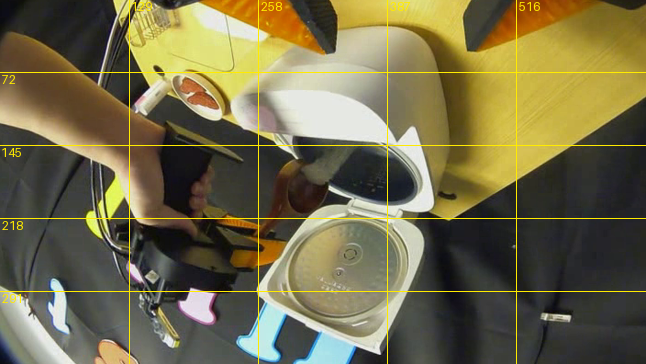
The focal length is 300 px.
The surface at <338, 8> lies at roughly 34.6 centimetres from the camera.
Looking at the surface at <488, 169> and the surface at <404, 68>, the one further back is the surface at <488, 169>.
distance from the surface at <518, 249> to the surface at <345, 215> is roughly 60.4 centimetres
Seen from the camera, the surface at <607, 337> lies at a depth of 34.2 centimetres.
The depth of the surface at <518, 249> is 73.2 centimetres.
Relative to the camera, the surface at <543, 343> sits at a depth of 53.8 centimetres.
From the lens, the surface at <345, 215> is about 53.8 centimetres away.
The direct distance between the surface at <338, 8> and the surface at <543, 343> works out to 102.2 centimetres.
